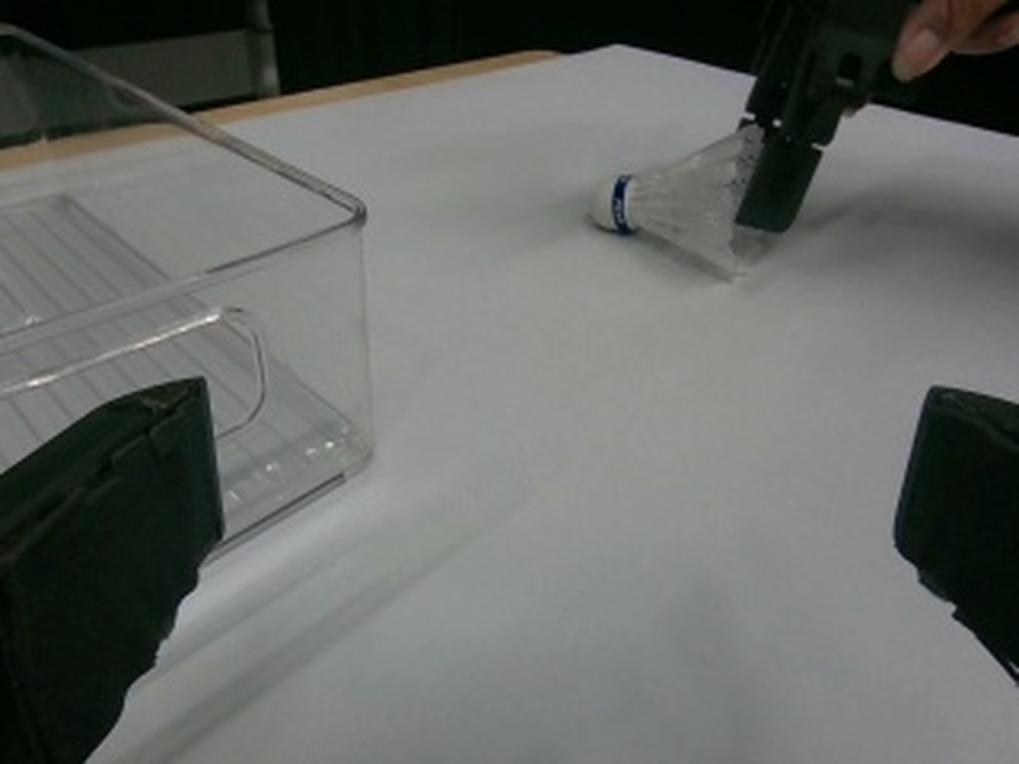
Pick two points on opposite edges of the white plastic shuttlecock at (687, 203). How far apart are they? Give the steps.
True size ≈ 5.0 cm
Endpoints: (671, 162), (712, 266)
Size in the image = sqrt((712 - 671)^2 + (266 - 162)^2) = 112 px
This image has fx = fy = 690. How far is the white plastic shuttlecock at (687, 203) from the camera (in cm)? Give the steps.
Depth = focal length * true size / size in the image = 690 * 5.0 / 112 = 30.8 cm
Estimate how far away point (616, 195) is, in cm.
32.8
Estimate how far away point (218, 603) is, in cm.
16.3
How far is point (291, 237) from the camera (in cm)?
18.6
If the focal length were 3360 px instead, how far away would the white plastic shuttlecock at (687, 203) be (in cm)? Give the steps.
Depth = focal length * true size / size in the image = 3360 * 5.0 / 112 = 150.0 cm
